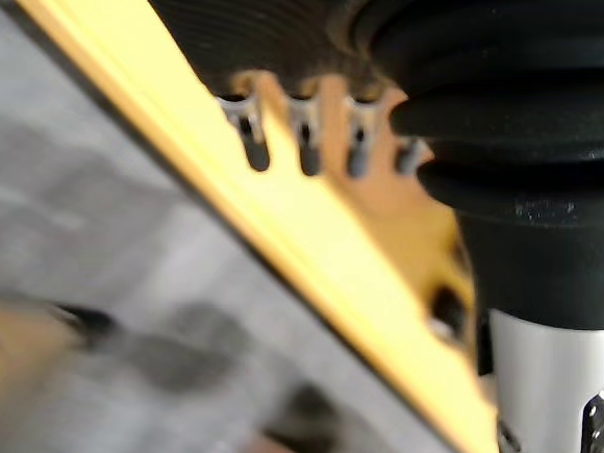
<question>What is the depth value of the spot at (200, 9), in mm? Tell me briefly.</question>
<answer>That's 79 mm.</answer>
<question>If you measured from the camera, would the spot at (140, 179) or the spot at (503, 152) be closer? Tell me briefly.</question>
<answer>The spot at (503, 152) is the nearer one.</answer>
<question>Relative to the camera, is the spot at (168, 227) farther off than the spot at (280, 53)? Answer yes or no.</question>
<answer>yes</answer>
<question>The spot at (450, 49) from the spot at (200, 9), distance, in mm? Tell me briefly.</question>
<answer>Estimated: 59 mm.</answer>
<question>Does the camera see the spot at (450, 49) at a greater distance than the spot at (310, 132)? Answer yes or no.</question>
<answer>no</answer>
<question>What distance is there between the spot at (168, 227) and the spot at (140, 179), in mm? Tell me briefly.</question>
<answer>Somewhere around 96 mm.</answer>
